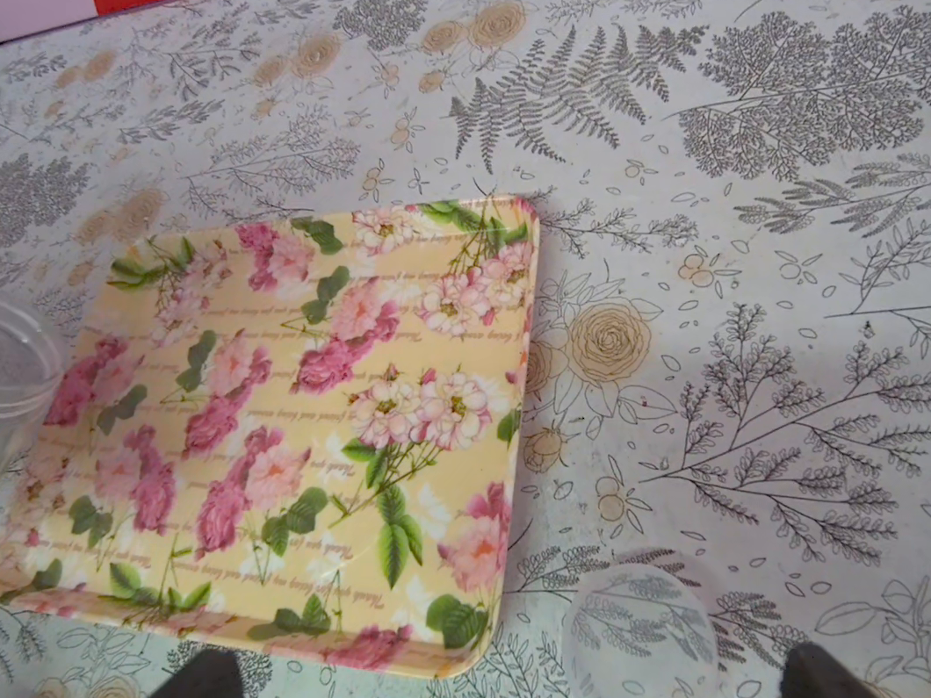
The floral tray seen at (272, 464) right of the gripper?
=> no
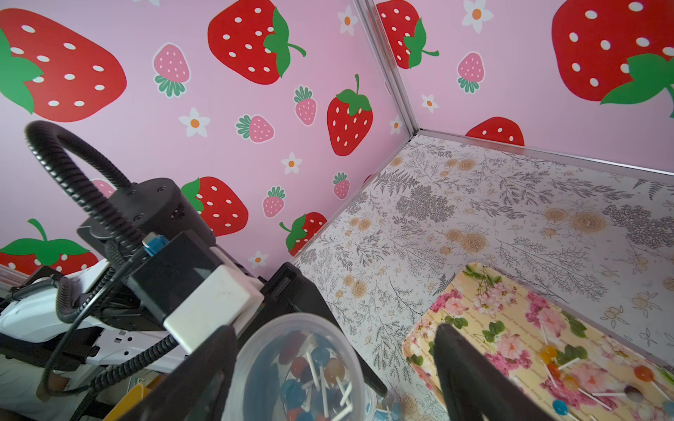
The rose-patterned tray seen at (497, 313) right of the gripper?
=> yes
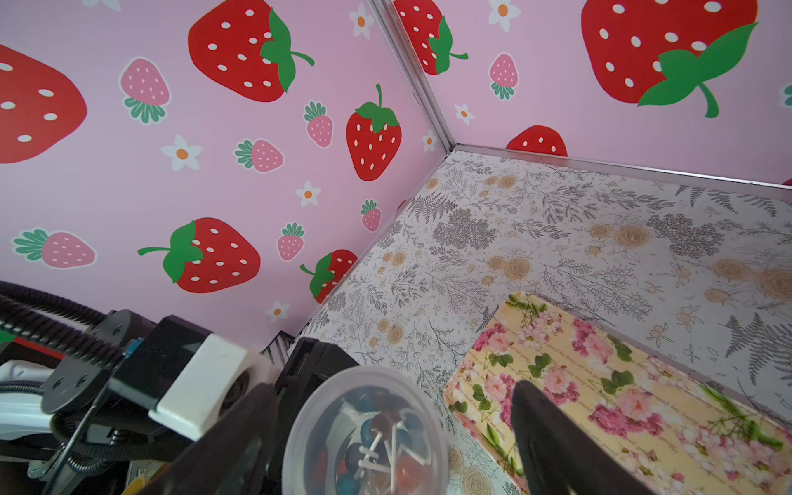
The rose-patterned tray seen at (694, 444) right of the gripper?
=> yes
